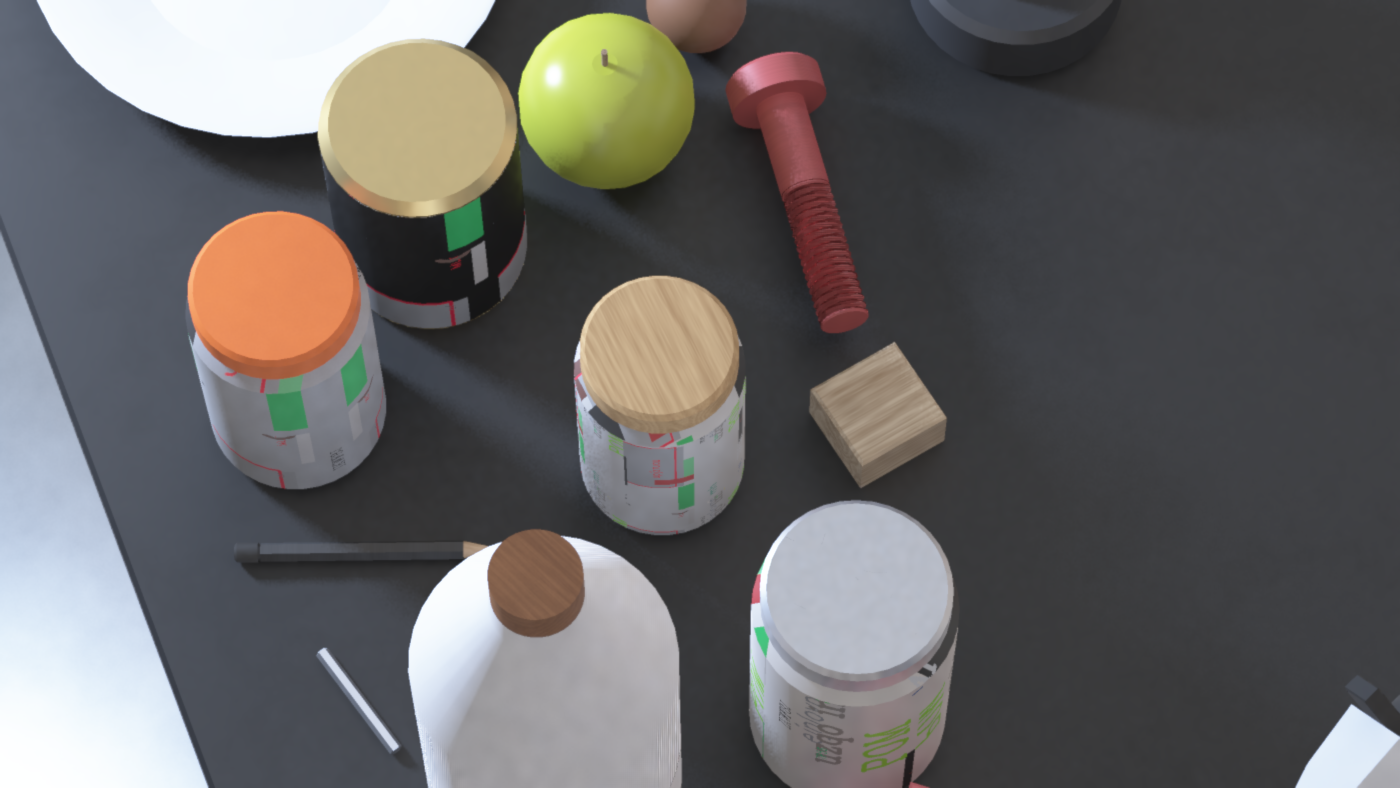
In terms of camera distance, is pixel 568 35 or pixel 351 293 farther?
pixel 568 35

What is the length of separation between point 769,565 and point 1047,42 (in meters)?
0.302

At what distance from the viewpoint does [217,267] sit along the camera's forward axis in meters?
1.697

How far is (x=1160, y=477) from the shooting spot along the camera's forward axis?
179.1 cm

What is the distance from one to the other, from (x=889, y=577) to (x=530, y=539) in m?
0.218

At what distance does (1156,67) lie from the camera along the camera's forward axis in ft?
6.104

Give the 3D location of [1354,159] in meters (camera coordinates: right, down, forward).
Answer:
(0.259, -0.093, 1.844)

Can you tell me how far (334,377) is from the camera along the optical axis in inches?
67.10

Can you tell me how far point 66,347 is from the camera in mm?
1814

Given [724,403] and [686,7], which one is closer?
[724,403]

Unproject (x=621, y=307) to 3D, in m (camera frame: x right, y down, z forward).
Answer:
(-0.029, -0.031, 1.696)

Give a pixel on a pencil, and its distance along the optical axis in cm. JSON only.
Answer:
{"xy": [354, 551], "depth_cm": 177.2}

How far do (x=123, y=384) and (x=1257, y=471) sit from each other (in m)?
0.439

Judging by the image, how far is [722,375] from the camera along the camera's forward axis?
1.685 meters

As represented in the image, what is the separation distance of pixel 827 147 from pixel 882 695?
0.972 ft

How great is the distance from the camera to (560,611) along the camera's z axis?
1438mm

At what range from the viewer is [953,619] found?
1.643 meters
